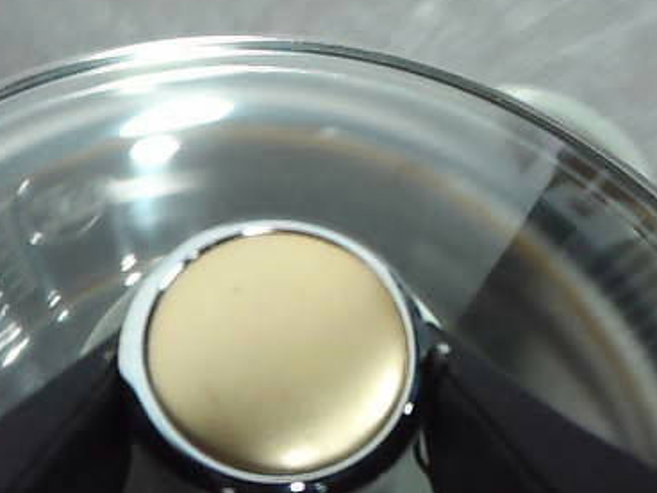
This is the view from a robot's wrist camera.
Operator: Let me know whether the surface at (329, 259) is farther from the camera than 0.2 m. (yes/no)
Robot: No.
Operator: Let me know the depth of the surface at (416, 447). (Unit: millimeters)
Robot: 124 mm.
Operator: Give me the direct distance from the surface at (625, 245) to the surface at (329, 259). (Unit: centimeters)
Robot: 11.9 cm.
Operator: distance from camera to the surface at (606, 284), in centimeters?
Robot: 21.4 cm.
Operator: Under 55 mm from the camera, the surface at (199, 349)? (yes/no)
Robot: No.
